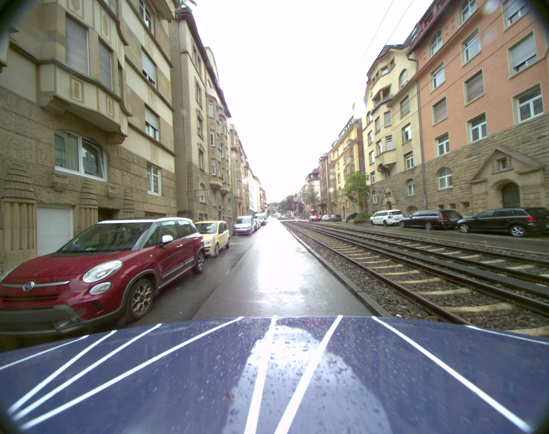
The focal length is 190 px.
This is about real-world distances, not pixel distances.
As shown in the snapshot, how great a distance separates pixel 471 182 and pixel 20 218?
81.1 ft

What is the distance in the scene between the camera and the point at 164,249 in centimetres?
374

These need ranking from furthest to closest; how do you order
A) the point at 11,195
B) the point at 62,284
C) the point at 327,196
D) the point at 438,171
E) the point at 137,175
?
the point at 327,196
the point at 438,171
the point at 137,175
the point at 11,195
the point at 62,284

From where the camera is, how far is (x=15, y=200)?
495 centimetres

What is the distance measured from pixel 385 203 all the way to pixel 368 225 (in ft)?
21.8

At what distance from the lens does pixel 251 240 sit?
572 inches

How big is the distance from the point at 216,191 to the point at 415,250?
20.1m

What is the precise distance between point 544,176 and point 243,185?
35939mm

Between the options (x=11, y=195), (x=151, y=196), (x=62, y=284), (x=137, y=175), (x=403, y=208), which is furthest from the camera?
(x=403, y=208)

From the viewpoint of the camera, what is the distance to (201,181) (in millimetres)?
18278

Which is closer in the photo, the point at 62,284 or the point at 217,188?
the point at 62,284

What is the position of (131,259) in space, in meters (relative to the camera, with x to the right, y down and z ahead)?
(-2.42, 0.68, 3.24)

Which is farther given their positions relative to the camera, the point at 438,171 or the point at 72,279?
the point at 438,171

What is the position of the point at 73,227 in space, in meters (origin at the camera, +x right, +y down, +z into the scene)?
(-6.88, 0.28, 6.57)

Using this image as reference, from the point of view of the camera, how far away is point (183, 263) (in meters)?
4.60

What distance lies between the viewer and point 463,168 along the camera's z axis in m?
16.3

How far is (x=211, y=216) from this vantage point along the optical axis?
20651 millimetres

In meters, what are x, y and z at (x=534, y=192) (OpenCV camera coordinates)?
(15.83, -1.64, 11.79)

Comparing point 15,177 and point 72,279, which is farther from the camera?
point 15,177

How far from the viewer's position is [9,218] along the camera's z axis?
488 centimetres

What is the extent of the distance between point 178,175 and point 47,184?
1097 cm

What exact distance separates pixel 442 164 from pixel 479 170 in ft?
12.8

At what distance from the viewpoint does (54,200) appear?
5979 millimetres
